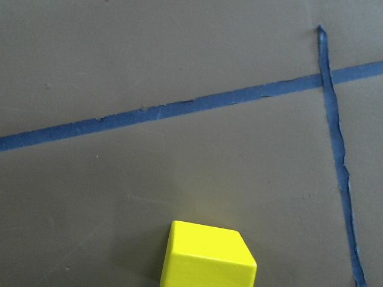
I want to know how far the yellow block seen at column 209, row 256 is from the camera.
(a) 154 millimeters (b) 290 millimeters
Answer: (a)
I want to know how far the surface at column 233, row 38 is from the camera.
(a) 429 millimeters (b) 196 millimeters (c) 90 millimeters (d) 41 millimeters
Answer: (b)
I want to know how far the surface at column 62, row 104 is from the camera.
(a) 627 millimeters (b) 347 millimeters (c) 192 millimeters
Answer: (c)
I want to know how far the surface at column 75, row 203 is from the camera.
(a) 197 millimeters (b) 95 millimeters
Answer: (a)
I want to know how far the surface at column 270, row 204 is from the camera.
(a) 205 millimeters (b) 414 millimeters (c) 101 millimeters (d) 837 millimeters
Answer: (a)
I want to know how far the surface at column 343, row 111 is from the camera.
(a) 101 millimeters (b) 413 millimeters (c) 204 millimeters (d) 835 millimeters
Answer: (c)
